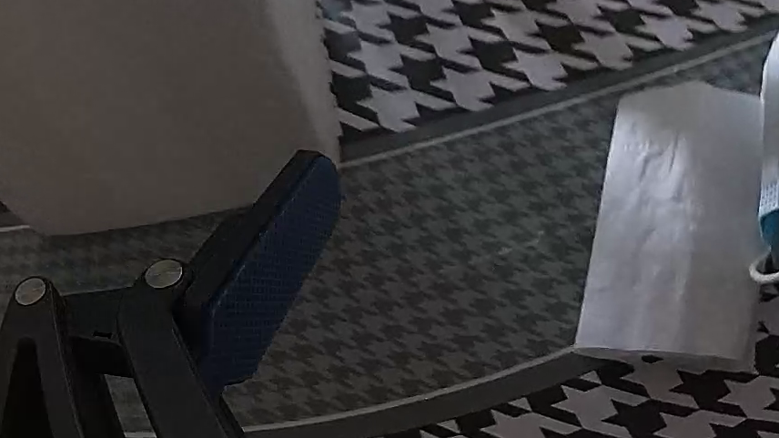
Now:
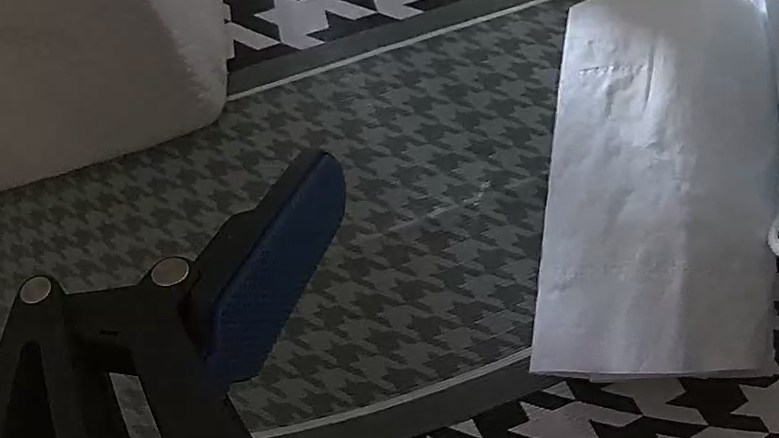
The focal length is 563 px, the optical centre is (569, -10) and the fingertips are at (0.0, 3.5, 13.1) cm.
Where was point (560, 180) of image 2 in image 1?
[605, 221]
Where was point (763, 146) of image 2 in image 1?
[749, 202]
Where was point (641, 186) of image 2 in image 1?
[661, 226]
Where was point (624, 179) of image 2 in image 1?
[650, 221]
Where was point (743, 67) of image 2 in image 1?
[744, 144]
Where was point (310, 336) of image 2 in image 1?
[405, 338]
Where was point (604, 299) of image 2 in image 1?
[628, 303]
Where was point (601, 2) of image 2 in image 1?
[637, 96]
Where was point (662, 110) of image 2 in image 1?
[682, 174]
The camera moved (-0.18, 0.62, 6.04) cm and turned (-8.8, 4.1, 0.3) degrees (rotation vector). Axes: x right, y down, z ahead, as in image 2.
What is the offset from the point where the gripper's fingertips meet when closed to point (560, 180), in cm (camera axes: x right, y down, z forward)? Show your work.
Same point in image 1: (605, 221)
Lens distortion: too large to triangulate
Estimated depth ≈ 13.9 cm
Right of the camera ≈ -0.2 cm
Down from the camera ≈ 4.9 cm
Offset = (right, down, depth) − fingertips = (-0.2, 4.9, 13.9) − (0.0, 3.5, 13.1) = (-0.2, 1.4, 0.8) cm
Would closing now pinch that exact spot? maybe
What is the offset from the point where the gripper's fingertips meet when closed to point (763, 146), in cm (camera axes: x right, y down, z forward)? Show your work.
Same point in image 1: (749, 202)
Lens distortion: too large to triangulate
Estimated depth ≈ 13.6 cm
Right of the camera ≈ 5.0 cm
Down from the camera ≈ 4.0 cm
Offset = (right, down, depth) − fingertips = (5.0, 4.0, 13.6) − (0.0, 3.5, 13.1) = (5.0, 0.5, 0.5) cm
Would closing now pinch that exact spot? no
